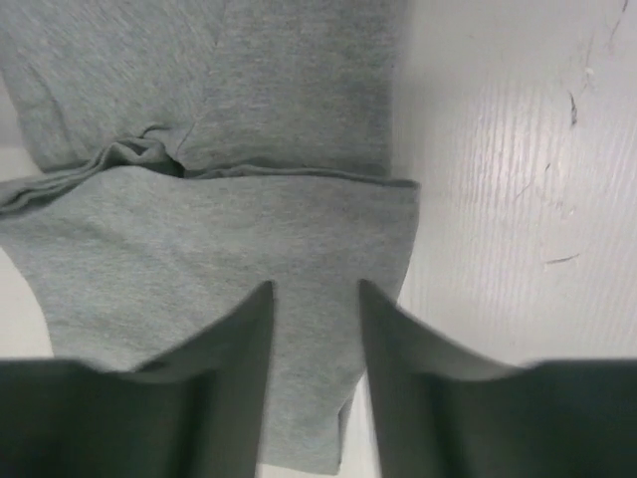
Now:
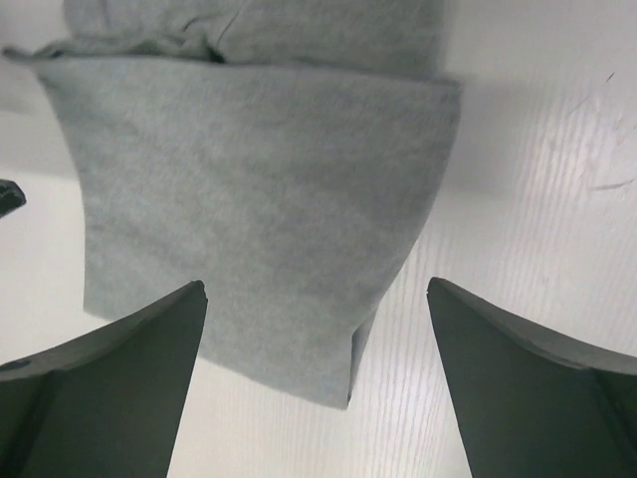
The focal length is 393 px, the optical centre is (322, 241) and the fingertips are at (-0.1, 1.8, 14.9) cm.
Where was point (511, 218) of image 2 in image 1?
[474, 290]
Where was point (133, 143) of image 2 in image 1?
[96, 246]
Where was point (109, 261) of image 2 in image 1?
[78, 354]
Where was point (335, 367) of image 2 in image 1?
[324, 443]
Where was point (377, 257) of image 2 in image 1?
[354, 341]
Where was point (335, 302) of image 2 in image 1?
[319, 384]
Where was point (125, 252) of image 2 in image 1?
[95, 345]
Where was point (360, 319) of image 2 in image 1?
[343, 399]
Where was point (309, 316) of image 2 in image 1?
[294, 398]
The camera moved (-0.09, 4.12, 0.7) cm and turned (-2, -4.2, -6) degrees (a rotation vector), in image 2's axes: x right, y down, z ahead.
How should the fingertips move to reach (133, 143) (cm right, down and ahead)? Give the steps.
Match in image 1: (96, 246)
Lens distortion: small
Corrected for the turn = (96, 246) rotated by (2, 4.2, 6) degrees = (134, 211)
Shift in y = 211 - 143 = 68 px
Pixels from centre = 211 - 241 = -30 px
Depth = (focal length * move down - pixels from centre * move ahead) / shift = (393 * 4.12 - (-30) * 0.7) / 68 = (1619.16 - (-21)) / 68 = 1640.16 / 68 = 24.1 cm
Right of the camera = (x - centre x) * depth / focal length = (133 - 322) * 24.1 / 393 = -11.6 cm
Down from the camera = (y - centre y) * depth / focal length = (143 - 241) * 24.1 / 393 = -6.0 cm
Offset = (right, down, depth) - fingertips = (-11.6, -6.0, 24.1) - (-0.1, 1.8, 14.9) = (-11.5, -7.8, 9.2) cm
Between the fingers? no
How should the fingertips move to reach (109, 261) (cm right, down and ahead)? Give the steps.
Match in image 1: (78, 354)
Lens distortion: small
Corrected for the turn = (78, 354) rotated by (2, 4.2, 6) degrees = (109, 312)
Shift in y = 312 - 261 = 51 px
Pixels from centre = 312 - 241 = 71 px
Depth = (focal length * move down - pixels from centre * move ahead) / shift = (393 * 4.12 - 71 * 0.7) / 51 = (1619.16 - 49.7) / 51 = 1569.46 / 51 = 30.8 cm
Right of the camera: about -16.9 cm
Down from the camera: about 1.6 cm
Offset = (right, down, depth) - fingertips = (-16.9, 1.6, 30.8) - (-0.1, 1.8, 14.9) = (-16.8, -0.2, 15.9) cm
Between the fingers? no
